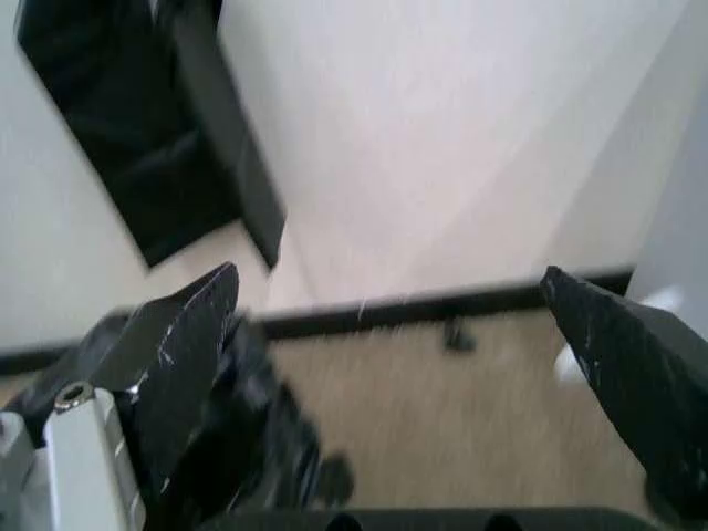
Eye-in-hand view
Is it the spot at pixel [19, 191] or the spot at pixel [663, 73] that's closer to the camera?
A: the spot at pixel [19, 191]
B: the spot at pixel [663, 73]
B: the spot at pixel [663, 73]
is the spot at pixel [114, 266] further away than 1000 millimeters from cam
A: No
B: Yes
A: No
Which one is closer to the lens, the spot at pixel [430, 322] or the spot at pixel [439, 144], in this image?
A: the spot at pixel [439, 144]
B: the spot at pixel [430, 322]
A: the spot at pixel [439, 144]
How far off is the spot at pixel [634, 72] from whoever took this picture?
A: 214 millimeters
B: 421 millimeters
B: 421 millimeters
